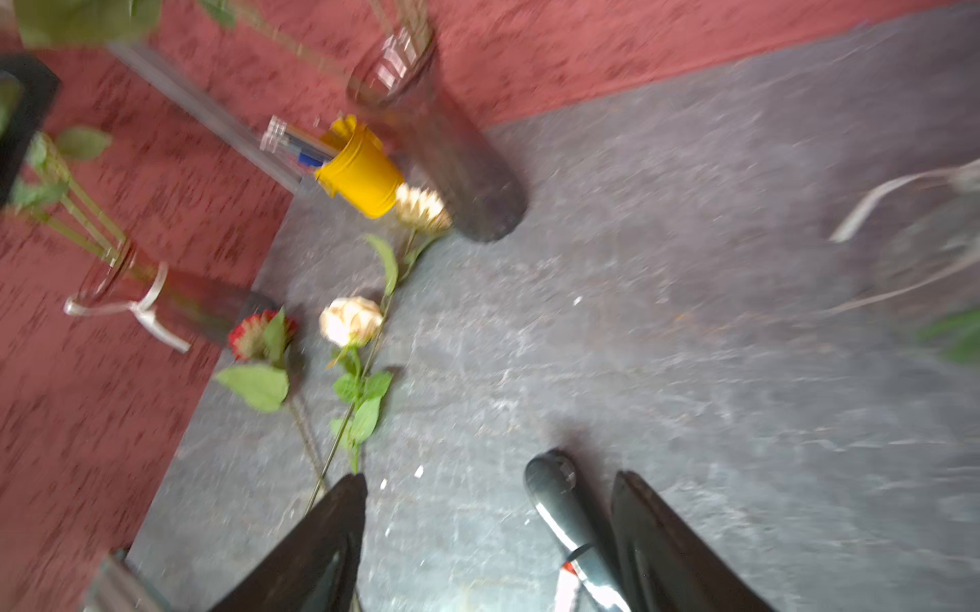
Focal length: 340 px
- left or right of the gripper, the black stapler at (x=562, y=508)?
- Right
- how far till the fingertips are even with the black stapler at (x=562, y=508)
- 0.096 metres
